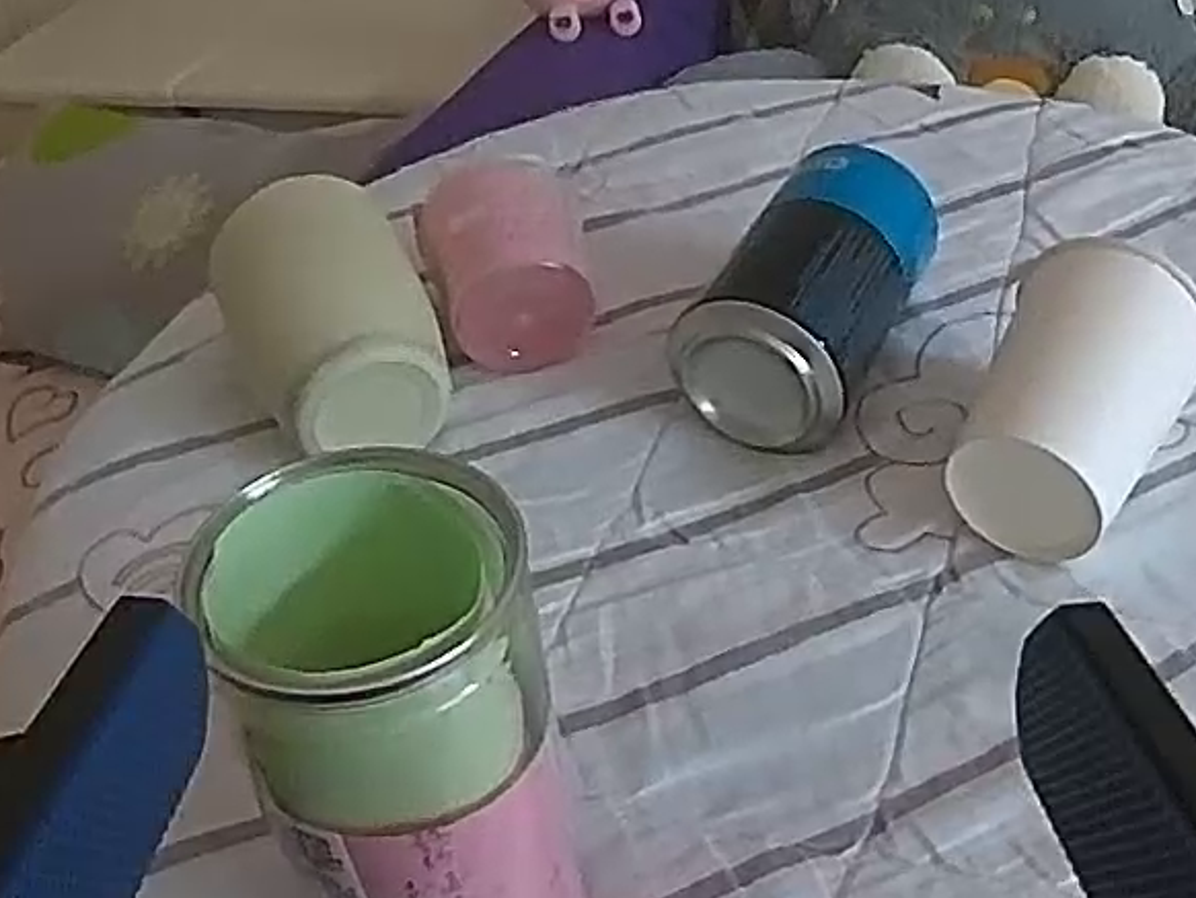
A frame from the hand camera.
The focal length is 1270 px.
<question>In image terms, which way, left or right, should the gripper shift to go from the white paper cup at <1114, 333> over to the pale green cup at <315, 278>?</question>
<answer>left</answer>
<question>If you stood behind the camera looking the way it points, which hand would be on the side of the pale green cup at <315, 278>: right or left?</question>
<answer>left</answer>
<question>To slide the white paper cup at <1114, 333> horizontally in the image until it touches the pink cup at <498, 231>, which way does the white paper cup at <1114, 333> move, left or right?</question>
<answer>left</answer>
